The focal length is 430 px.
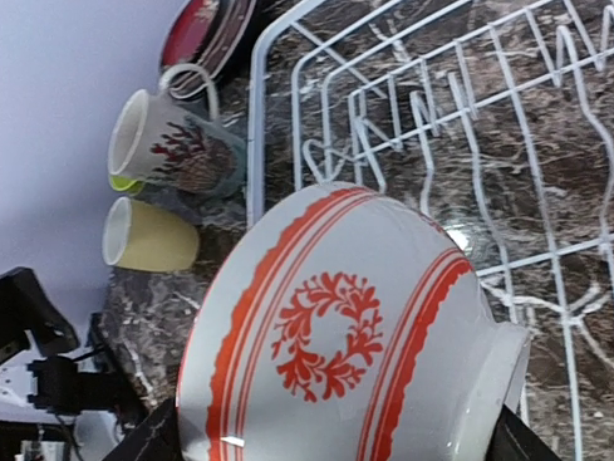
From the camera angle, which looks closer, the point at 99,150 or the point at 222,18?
the point at 222,18

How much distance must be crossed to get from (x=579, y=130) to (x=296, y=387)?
249 millimetres

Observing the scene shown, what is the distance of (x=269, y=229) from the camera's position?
0.094 m

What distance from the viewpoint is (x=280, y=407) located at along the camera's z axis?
7.8 centimetres

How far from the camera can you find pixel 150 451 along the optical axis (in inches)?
3.05

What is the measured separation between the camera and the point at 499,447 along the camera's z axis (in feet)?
0.257

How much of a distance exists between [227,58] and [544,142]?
0.398 m

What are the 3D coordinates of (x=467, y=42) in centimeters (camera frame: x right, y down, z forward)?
(12.7, -14.9, 30.2)

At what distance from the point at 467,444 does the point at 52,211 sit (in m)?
0.788

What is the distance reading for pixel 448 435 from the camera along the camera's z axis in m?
0.081

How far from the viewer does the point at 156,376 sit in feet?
1.784

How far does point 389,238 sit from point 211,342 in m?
0.044

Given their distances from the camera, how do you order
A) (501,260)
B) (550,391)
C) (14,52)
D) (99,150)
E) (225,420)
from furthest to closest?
(99,150) → (14,52) → (501,260) → (550,391) → (225,420)

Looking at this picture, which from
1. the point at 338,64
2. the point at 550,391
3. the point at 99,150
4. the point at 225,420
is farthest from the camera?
the point at 99,150

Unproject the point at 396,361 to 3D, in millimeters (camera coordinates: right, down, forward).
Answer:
(17, 26, 81)

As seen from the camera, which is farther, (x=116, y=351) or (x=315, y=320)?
(x=116, y=351)

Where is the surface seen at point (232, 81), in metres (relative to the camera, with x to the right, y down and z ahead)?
(-0.102, -0.200, 0.551)

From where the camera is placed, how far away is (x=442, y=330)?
0.279 ft

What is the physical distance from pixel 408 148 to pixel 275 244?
0.852ft

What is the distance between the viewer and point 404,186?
32.2 cm

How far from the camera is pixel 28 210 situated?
659 mm

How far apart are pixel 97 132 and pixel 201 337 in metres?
0.744

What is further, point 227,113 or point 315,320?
point 227,113
